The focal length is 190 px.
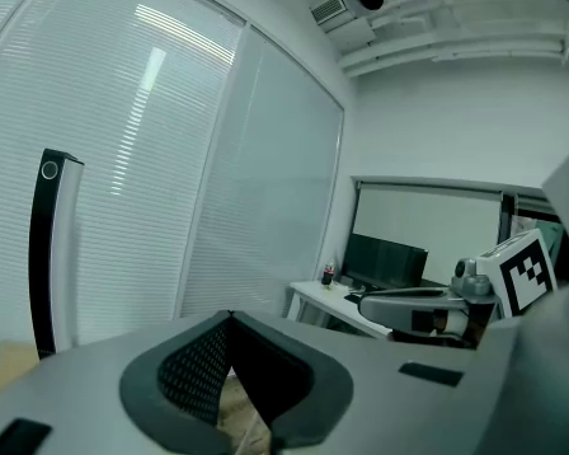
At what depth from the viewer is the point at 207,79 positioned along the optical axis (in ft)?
2.477

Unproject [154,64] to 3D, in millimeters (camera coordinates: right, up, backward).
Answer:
(-536, 742, -547)

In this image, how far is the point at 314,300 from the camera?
130.3cm

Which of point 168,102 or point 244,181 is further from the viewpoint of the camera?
point 244,181

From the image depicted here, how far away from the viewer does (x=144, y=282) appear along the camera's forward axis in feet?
2.358

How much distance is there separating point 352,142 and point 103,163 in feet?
6.906

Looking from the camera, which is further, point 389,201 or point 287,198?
point 389,201

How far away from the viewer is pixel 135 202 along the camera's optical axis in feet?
2.089

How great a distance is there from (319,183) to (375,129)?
93.2 cm

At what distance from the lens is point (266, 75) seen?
3.337ft

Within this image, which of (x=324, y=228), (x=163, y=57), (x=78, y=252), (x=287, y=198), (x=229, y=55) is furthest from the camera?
(x=324, y=228)

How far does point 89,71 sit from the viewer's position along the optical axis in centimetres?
35.7

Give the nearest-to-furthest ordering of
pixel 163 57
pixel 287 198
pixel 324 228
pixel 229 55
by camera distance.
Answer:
pixel 163 57 → pixel 229 55 → pixel 287 198 → pixel 324 228

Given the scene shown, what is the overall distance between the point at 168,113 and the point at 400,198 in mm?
1943

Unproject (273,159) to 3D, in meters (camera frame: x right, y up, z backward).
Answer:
(-0.058, 0.430, -1.174)

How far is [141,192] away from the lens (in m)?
0.649

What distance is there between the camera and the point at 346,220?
200.6 cm

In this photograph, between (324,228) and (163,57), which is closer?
(163,57)

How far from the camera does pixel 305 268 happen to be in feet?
5.408

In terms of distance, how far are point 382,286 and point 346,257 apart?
39.4 centimetres

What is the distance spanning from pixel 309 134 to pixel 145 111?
1144 mm

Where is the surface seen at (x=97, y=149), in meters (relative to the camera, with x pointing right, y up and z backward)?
(-0.707, 0.305, -0.476)

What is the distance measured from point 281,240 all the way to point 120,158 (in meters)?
1.083
